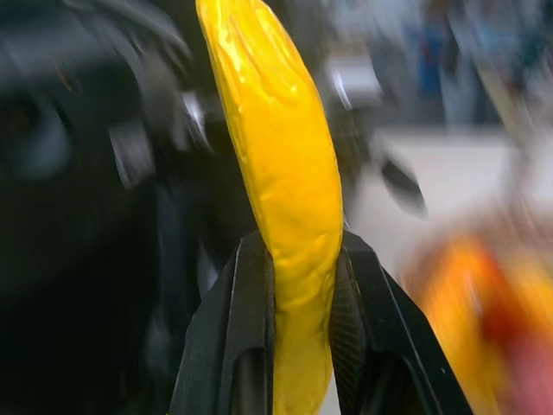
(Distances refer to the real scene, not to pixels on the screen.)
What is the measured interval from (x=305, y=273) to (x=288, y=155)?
0.025 metres

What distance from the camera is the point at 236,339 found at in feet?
0.195

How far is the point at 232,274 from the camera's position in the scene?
7.0 centimetres

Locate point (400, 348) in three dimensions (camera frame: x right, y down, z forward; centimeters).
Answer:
(2.2, 2.5, 5.9)

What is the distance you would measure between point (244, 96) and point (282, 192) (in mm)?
21

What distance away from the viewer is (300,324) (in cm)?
7.7

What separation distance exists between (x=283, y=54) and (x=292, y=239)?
3.8 cm

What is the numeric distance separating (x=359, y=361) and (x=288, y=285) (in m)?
0.020

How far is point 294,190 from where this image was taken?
0.069 meters

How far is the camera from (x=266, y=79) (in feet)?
0.221

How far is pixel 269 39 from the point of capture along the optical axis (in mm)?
69

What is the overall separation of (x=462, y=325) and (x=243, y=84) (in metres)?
0.209

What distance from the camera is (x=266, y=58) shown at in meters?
0.068

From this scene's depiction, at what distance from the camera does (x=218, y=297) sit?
6.6 centimetres

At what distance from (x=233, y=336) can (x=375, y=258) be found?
0.112 ft

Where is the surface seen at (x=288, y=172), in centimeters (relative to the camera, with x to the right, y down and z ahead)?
(0.3, -0.7, 6.9)

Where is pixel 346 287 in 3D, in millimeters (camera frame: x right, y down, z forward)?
(15, 16, 68)

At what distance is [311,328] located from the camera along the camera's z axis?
0.078 metres
